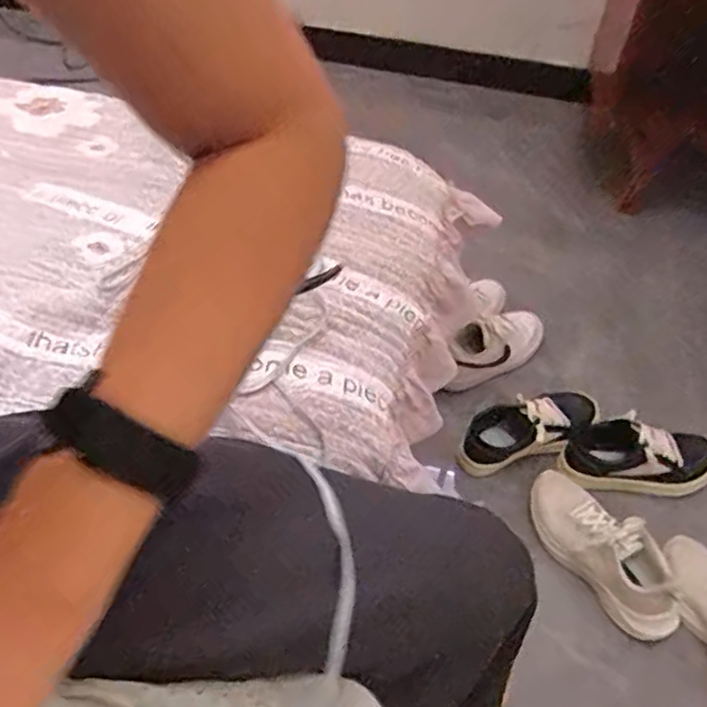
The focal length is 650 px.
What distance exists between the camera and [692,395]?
1308 mm

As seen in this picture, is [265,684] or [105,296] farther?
[105,296]

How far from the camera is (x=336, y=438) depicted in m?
0.521

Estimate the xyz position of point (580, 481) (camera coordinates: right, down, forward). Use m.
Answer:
(0.355, 0.200, 1.009)

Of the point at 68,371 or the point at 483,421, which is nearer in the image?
the point at 68,371

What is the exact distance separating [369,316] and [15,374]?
303mm

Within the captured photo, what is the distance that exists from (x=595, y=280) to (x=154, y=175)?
98.0cm

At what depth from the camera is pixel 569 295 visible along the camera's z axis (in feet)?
4.692

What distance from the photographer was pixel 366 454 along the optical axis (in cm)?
52.7

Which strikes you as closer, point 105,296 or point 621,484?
point 105,296

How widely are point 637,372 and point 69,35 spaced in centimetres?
135.9

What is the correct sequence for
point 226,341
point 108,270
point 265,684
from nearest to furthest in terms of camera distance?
point 226,341, point 265,684, point 108,270

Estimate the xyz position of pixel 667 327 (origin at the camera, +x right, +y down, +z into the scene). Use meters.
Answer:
(0.627, -0.051, 1.291)

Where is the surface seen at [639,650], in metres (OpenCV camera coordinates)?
(0.374, 0.388, 0.835)

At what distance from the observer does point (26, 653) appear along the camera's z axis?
0.216 metres

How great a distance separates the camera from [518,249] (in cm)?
148.4

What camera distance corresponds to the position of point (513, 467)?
3.568ft

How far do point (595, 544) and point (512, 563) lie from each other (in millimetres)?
518

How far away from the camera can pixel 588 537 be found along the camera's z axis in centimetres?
88.6

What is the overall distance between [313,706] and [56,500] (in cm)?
19.9

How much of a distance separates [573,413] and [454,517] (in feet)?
2.242

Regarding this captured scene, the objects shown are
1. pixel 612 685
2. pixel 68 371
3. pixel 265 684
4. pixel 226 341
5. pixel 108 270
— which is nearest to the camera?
pixel 226 341

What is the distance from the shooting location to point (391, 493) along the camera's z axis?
17.58 inches
